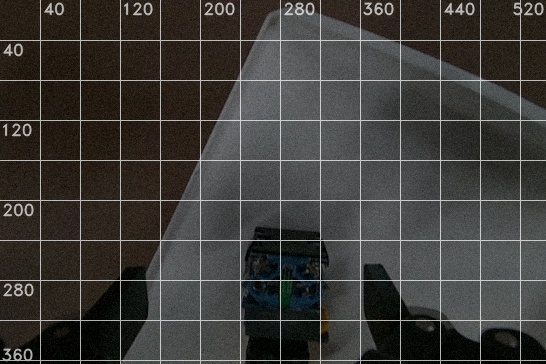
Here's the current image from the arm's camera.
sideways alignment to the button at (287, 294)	14 mm to the right
